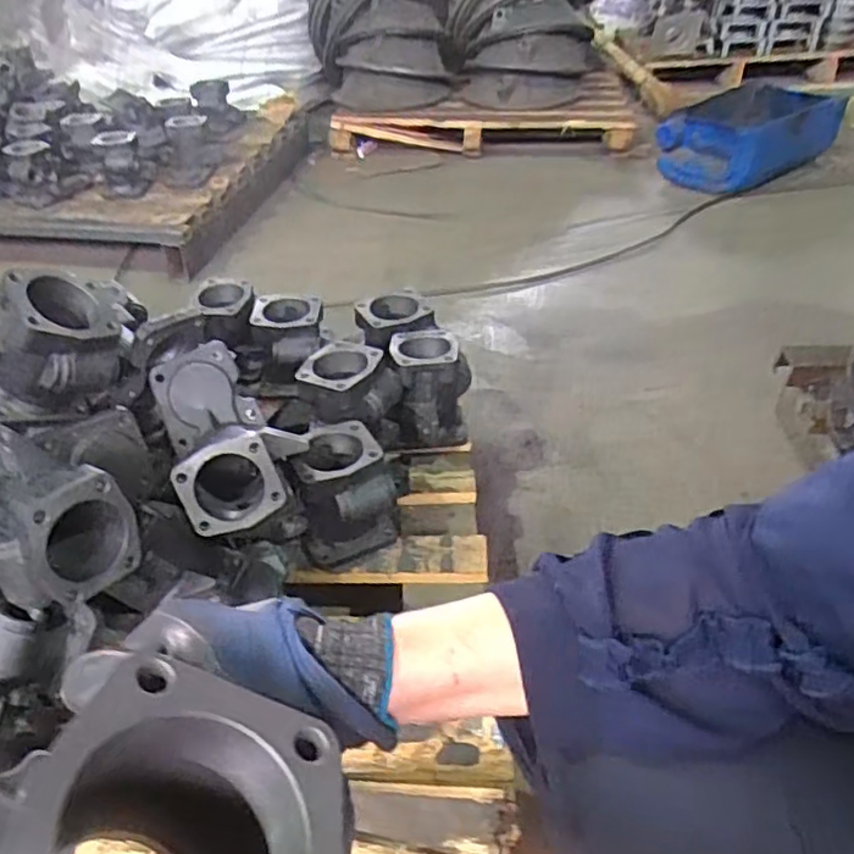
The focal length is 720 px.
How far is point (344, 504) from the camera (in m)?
0.834
